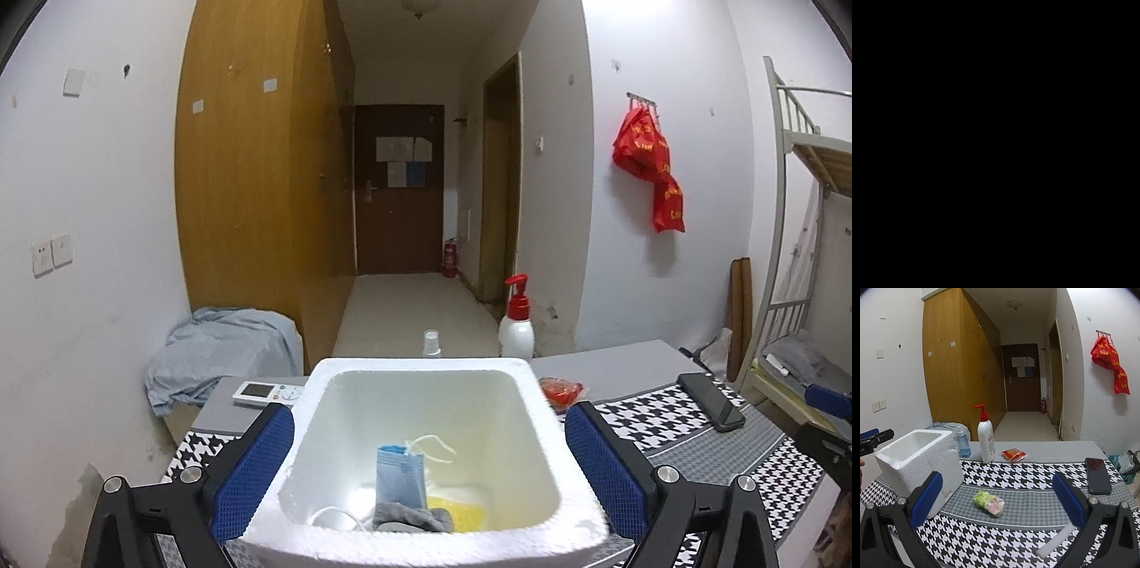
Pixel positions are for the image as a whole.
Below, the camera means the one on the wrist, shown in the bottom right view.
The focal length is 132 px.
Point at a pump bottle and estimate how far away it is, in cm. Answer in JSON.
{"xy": [986, 442], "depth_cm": 42.9}
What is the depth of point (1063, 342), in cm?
133.6
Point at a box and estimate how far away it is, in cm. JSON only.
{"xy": [919, 460], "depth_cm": 22.6}
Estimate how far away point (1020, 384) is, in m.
3.634
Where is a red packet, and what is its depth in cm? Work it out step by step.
Pixel: (1013, 455)
Edge pixels: (1004, 458), (1023, 451)
Size in pixels = sqrt((1023 - 1004)^2 + (458 - 451)^2) = 20 px
True size ≈ 7.4 cm
Depth = focal length * true size / size in pixels = 132 * 7.4 / 20 = 48.8 cm
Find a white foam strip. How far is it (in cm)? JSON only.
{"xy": [1055, 540], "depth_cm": 17.3}
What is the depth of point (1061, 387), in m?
2.350
